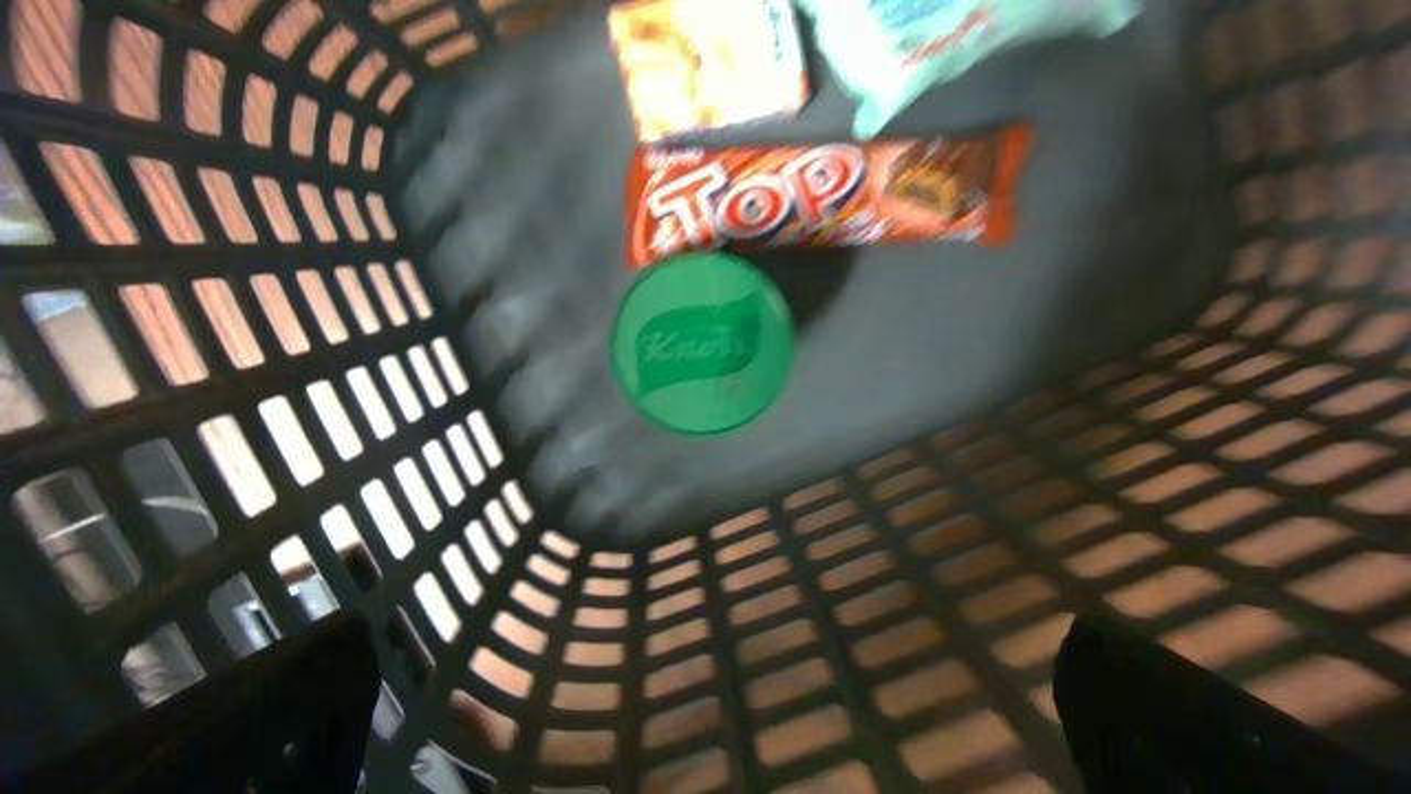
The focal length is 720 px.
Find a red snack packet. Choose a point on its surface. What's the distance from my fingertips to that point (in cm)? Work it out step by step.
Where the fingertips would meet: at (704, 651), depth ~ 9.5 cm
Red snack packet: at (878, 190), depth ~ 31.2 cm
Forward = object depth - fingertip depth = 31.2 - 9.5 = 21.7 cm
Right of the fingertips ~ 7.4 cm
Down from the fingertips ~ -12.4 cm
Straight-line distance = sqrt(forward**2 + right**2 + down**2) = sqrt(21.7**2 + 7.4**2 + (-12.4)**2) = 26.1 cm
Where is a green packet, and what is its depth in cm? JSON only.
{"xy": [898, 45], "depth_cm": 28.8}
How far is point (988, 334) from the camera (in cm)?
33.8
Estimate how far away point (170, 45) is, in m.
0.189
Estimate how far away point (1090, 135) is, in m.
0.323
